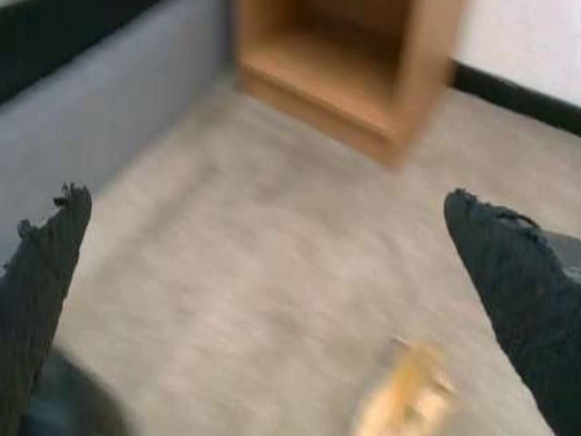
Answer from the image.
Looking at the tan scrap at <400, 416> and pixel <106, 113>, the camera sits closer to the tan scrap at <400, 416>.
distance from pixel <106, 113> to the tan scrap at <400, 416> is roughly 652 mm
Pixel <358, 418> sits 585 mm from the camera.
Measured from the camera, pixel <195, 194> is 817 mm away.
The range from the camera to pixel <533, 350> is 100 mm.
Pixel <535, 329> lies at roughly 99 mm from the camera.
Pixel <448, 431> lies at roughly 597 mm from the camera.
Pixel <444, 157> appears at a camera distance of 932 mm.
